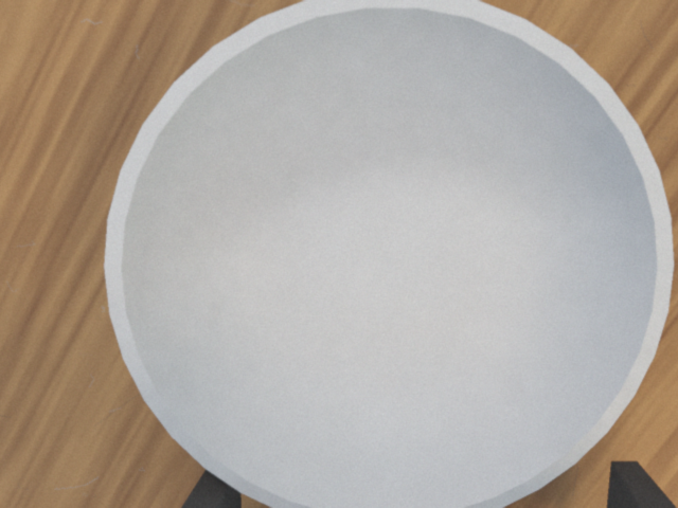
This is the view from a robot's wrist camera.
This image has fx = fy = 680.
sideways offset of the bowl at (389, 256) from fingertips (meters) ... 0.008 to the left
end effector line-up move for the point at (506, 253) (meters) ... 0.018 to the right, 0.057 up
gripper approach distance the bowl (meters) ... 0.007
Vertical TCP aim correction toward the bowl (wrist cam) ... up
